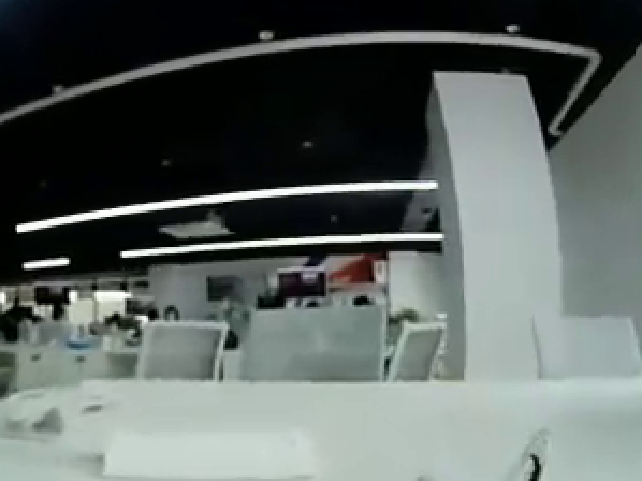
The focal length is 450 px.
How much further from the lens than the spot at pixel <501, 20> is the spot at pixel <254, 162>? Reply in plain English.
=> My estimate is 181 cm.
Based on this photo, what's the distance between the spot at pixel <190, 263> and the spot at pixel <501, 20>? Reply in plain English.
=> Best guess: 358 cm.
Find the real distance, not the image one, between the spot at pixel <254, 162> and the spot at pixel <271, 243>. Reply in plain English.
=> The distance is about 83 cm.
How far is the spot at pixel <529, 56> from where the picture was taken? Reply in plain English.
=> 277 cm, roughly.
Please tell me the depth of the spot at pixel <20, 426> as seen from the camera. Reply in plain English.
=> The camera is 48 cm from the spot at pixel <20, 426>.
The spot at pixel <190, 263> is how far from the camera? Reply in plain English.
=> It's roughly 443 cm from the lens.
What depth does the camera see the spot at pixel <327, 290> at? Reply in plain English.
=> Roughly 451 cm from the viewpoint.
How far is the spot at pixel <529, 56> from the spot at pixel <20, 426>? Reply in plain English.
=> Approximately 337 cm.
